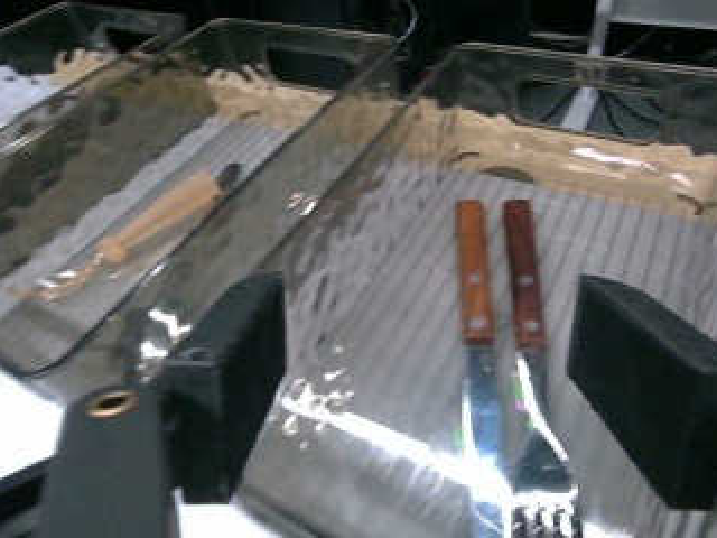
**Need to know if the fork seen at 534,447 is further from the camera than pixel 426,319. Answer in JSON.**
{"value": false}

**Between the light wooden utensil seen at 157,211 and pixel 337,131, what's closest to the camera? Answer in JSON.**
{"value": "pixel 337,131"}

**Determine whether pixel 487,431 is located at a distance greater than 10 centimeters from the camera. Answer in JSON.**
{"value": true}

